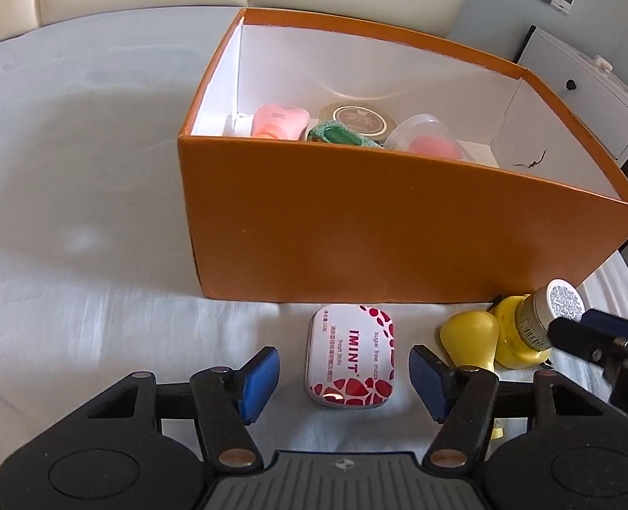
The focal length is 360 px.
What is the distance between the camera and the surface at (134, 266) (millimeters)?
Approx. 217 millimeters
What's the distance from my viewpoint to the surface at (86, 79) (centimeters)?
Approx. 35.2 centimeters
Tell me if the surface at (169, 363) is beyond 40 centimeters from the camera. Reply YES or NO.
NO
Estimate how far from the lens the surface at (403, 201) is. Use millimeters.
Approx. 154 millimeters
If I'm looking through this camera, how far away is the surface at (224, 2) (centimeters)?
Approx. 56.7 centimeters
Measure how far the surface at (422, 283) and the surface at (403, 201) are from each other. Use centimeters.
Approx. 7.5 centimeters
